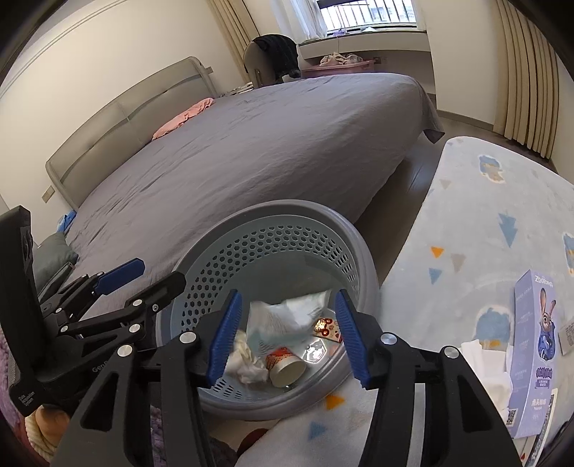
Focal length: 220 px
The point at (329, 370) from the point at (251, 151), distance in metres?
Answer: 0.429m
How far away does the point at (113, 175) sit from the point where this was shot in metres?
Answer: 1.336m
The point at (113, 175) from the point at (136, 336), distance in metres?
Answer: 1.960m
What's the depth to the point at (468, 168) in metres?
Answer: 0.253m
How much larger is the depth of the point at (207, 111) than that of the point at (251, 151) in metres?
Answer: 0.965m
Is the point at (431, 200) more in the foreground than the point at (329, 370)?
Answer: No
What depth would a depth sensor at the camera report for the point at (136, 336) in metres?
Answer: 0.087m
Not the pixel distance, the real one: how far is the point at (207, 111) from the point at (431, 200) in metres?
Answer: 1.721m
